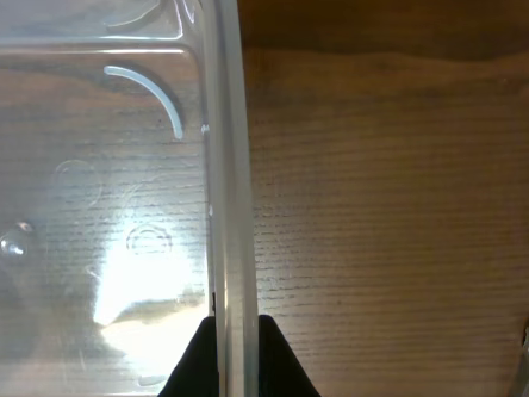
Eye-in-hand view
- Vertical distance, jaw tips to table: 3.2 inches
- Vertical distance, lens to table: 6.2 inches
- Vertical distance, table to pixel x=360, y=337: 0.0 inches
